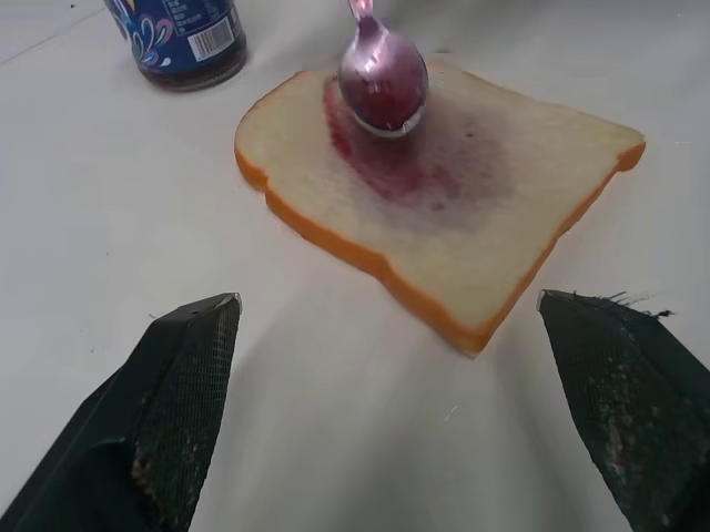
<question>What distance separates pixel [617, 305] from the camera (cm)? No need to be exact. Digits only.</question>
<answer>8</answer>
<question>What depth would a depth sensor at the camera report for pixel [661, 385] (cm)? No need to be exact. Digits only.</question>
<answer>6</answer>
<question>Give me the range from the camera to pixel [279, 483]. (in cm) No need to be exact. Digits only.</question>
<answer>11</answer>
